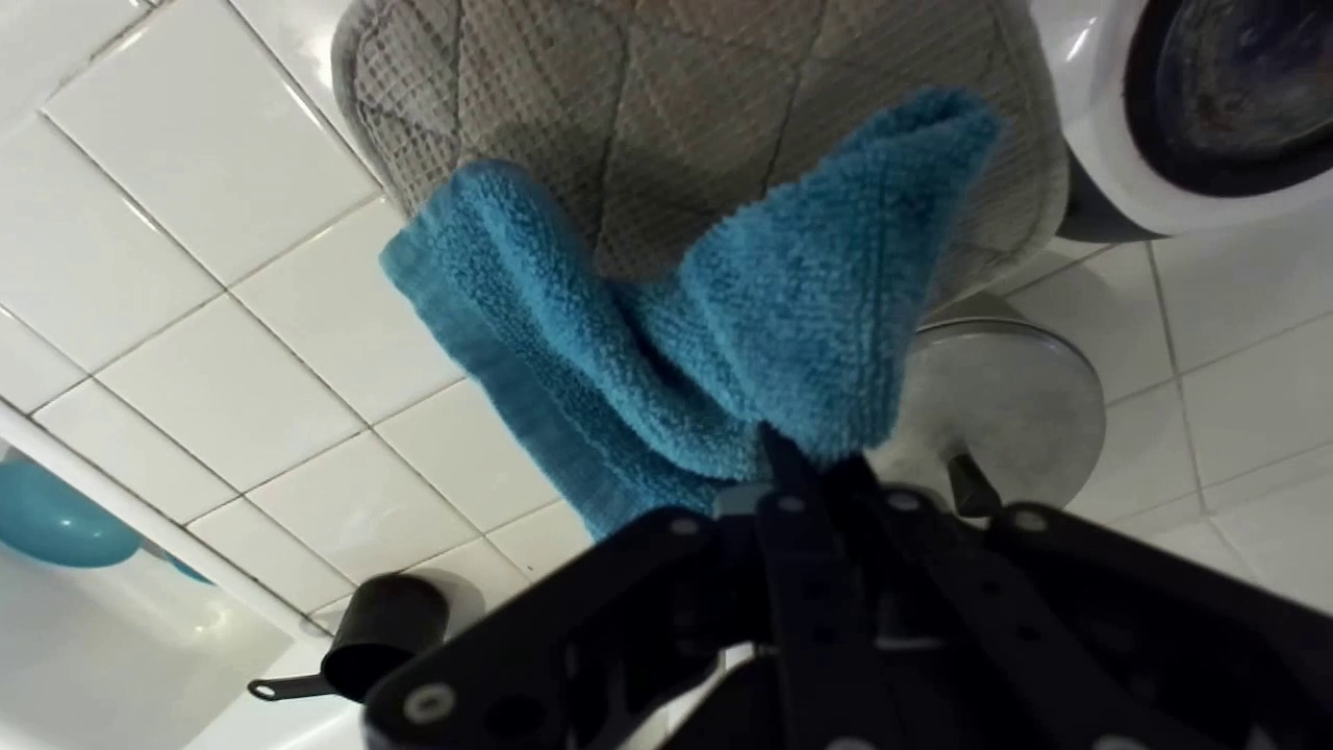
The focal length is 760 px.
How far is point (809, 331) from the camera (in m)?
0.151
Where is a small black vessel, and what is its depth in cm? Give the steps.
Pixel: (391, 625)
Opposite edges: (289, 698), (438, 586)
Apparent span = sqrt((438 - 289)^2 + (698 - 586)^2) = 186 px
Real span: about 12.7 cm
Distance from the camera = focal length * real span / apparent span = 760 * 12.7 / 186 = 51.9 cm
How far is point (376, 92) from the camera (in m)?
0.235
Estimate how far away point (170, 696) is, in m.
0.844
